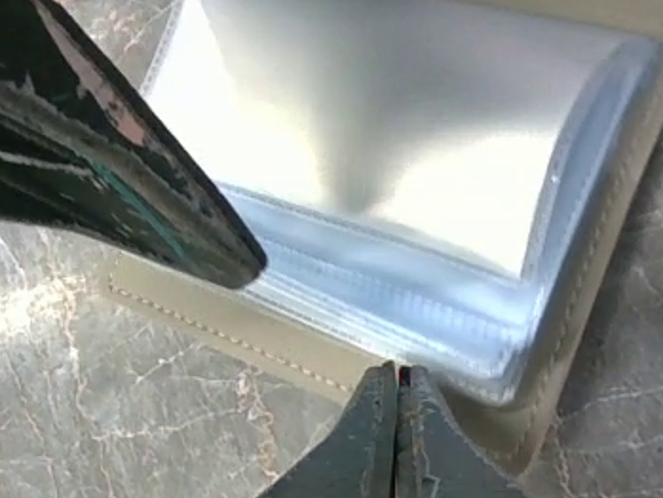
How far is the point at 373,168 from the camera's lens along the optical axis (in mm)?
151

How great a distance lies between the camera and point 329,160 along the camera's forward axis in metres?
0.156

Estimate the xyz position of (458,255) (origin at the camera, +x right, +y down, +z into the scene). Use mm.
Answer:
(22, 1, 140)

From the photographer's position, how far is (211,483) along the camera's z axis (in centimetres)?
19.2

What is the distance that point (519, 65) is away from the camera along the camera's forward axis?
144 mm

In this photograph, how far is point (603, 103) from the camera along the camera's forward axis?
0.450 ft

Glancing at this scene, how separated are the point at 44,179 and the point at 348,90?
5.8 centimetres

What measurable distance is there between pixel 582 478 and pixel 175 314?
99 mm

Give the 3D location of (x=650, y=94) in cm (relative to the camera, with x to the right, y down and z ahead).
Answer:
(5.9, -2.8, 14.7)

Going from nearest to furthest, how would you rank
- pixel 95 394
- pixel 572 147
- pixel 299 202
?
pixel 572 147 < pixel 299 202 < pixel 95 394

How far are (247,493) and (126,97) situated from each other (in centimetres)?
10.9

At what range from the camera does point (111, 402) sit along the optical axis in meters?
0.209

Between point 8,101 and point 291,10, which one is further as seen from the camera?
point 291,10

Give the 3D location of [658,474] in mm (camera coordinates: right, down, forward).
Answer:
(60, 41, 144)

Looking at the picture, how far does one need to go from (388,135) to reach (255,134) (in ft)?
0.096

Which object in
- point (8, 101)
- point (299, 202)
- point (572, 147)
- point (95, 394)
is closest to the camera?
point (8, 101)

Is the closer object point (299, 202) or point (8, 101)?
point (8, 101)

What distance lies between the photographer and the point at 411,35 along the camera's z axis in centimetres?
15.5

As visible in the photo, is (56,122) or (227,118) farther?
(227,118)

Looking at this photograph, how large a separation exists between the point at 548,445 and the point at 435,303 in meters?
0.039

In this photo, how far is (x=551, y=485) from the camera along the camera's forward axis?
0.153 m

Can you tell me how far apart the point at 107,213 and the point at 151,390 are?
0.274 feet

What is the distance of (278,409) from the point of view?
0.606 feet
